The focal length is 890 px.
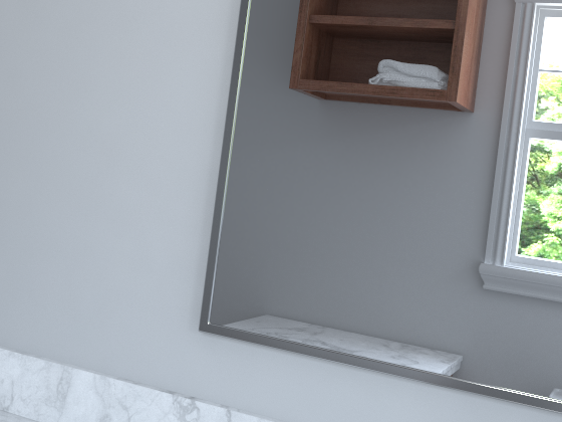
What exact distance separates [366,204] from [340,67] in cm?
21

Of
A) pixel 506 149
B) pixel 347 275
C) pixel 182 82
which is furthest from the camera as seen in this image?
pixel 182 82

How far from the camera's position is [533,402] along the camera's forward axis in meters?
1.27

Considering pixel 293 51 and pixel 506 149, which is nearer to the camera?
pixel 506 149

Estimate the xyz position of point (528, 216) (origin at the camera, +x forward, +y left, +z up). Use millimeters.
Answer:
(1276, -339, -6)

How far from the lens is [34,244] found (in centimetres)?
161

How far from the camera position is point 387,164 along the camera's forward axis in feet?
4.42

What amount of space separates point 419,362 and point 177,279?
1.39 feet

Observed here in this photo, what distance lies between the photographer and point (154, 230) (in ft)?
4.99

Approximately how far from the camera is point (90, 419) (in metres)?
1.54

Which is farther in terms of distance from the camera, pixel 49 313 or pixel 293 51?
pixel 49 313

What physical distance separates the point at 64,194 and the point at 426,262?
663 mm

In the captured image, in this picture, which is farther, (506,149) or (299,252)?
(299,252)

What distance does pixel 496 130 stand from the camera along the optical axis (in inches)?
50.9

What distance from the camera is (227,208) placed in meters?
1.44

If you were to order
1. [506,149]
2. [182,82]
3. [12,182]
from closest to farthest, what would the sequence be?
[506,149] → [182,82] → [12,182]

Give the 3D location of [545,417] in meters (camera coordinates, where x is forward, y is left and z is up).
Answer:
(1.29, -0.36, -0.28)

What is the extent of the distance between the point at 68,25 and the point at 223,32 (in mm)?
317

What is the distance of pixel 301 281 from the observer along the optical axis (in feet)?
4.58

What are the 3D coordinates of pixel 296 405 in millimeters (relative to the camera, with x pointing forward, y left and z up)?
(1424, -22, -301)

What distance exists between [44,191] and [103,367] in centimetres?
34

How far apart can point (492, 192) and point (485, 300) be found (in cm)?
15

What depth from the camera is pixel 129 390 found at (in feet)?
4.96
